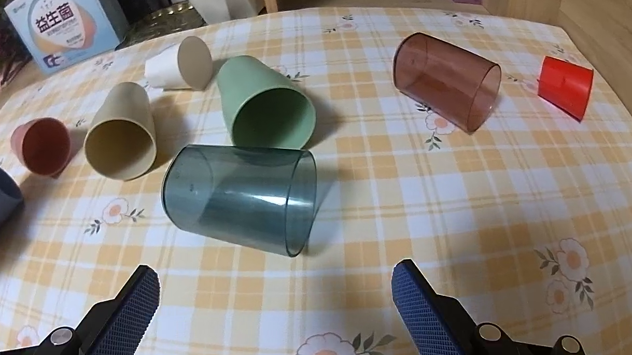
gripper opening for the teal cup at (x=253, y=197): 6.2 centimetres.
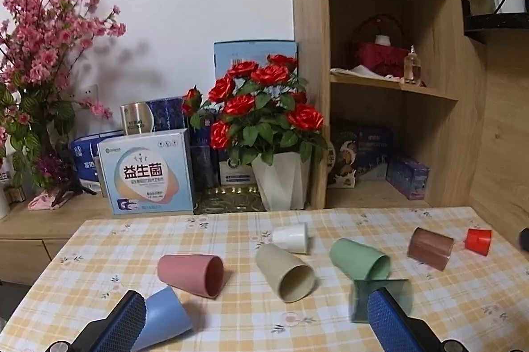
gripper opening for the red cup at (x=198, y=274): 6.3 centimetres.
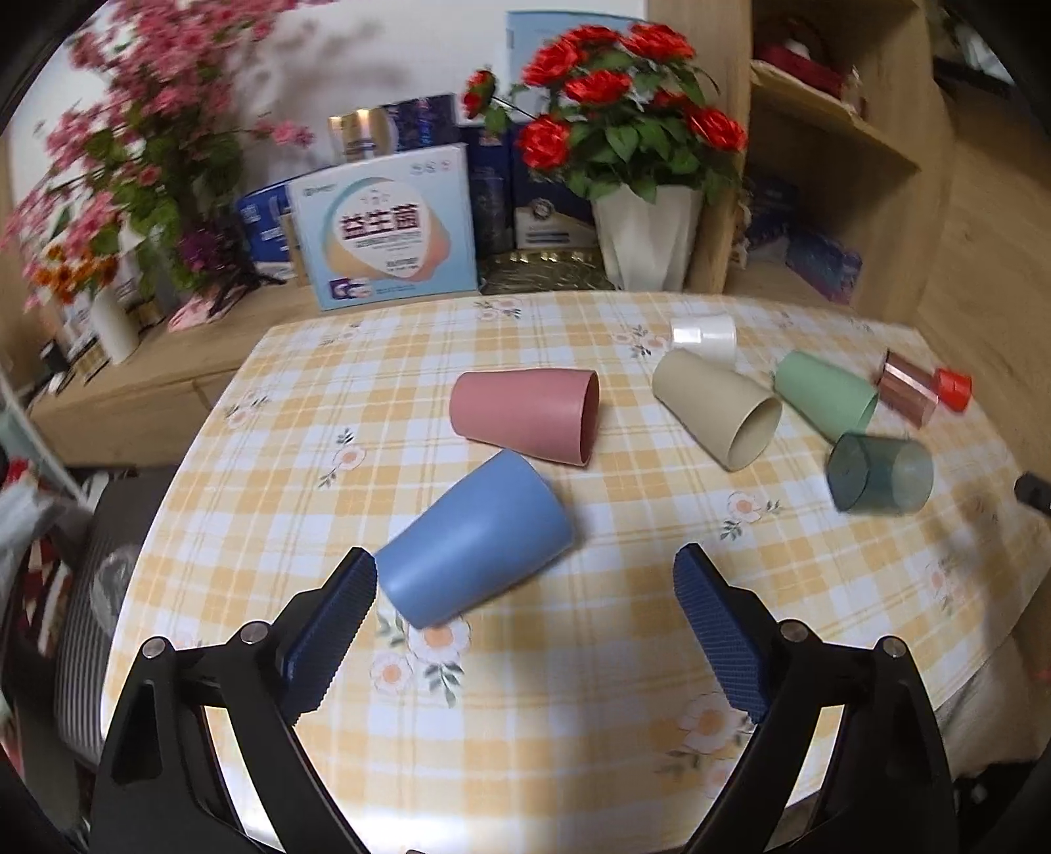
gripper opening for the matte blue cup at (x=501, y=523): 6.4 centimetres.
